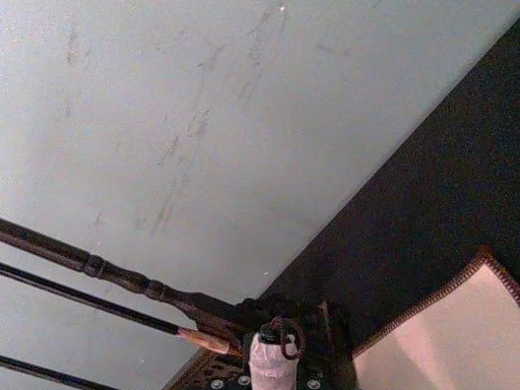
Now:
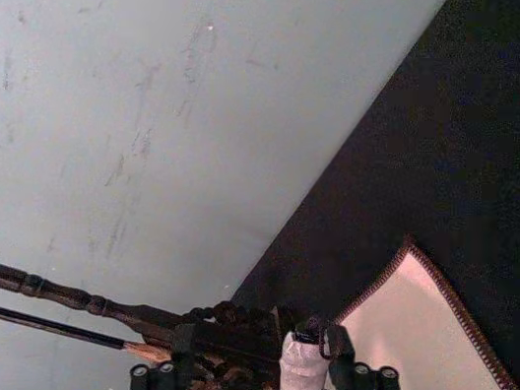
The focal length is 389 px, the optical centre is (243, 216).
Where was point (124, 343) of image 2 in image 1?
[178, 328]
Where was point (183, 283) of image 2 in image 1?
[224, 266]
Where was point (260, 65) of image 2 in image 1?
[330, 50]
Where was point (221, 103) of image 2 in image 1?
[283, 88]
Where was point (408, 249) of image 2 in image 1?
[484, 261]
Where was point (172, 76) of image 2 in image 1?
[237, 57]
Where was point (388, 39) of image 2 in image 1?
[472, 29]
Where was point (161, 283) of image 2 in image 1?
[201, 265]
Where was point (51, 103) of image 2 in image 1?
[111, 79]
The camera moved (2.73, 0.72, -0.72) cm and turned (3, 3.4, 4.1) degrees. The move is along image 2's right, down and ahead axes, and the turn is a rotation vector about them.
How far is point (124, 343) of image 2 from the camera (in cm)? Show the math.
Same point in image 1: (178, 328)
Lens distortion: small
Without the rotation = (178, 328) rotated by (-3, -3.4, -4.1) degrees = (162, 357)
Disparity in x = 162 - 124 = 38 px
Pixels from centre = 162 - 243 = -81 px
Depth = (focal length * move right - pixels from centre * move ahead) / disparity = (389 * 2.73 - (-81) * (-0.72)) / 38 = (1061.97 - 58.32) / 38 = 1003.65 / 38 = 26.4 cm
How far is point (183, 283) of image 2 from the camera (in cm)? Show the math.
Same point in image 1: (224, 266)
Lens distortion: small
Without the rotation = (224, 266) rotated by (-3, -3.4, -4.1) degrees = (205, 289)
Disparity in x = 205 - 183 = 22 px
Pixels from centre = 205 - 243 = -38 px
Depth = (focal length * move right - pixels from centre * move ahead) / disparity = (389 * 2.73 - (-38) * (-0.72)) / 22 = (1061.97 - 27.36) / 22 = 1034.61 / 22 = 47.0 cm
